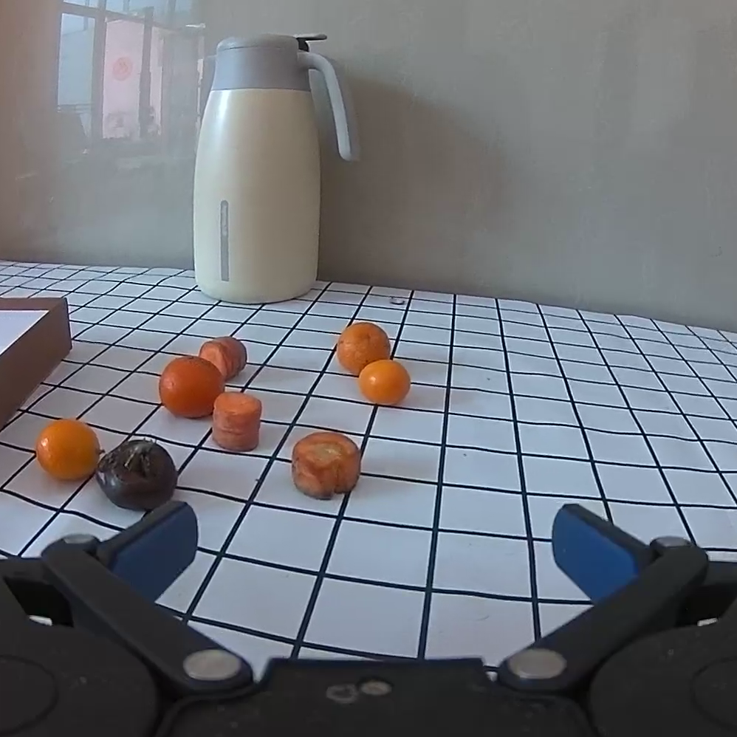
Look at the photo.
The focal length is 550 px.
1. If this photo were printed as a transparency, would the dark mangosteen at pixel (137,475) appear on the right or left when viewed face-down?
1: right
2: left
1
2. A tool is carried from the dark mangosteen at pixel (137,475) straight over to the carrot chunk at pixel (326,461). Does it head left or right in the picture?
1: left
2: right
2
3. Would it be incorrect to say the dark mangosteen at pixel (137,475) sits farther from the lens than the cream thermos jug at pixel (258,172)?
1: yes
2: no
1
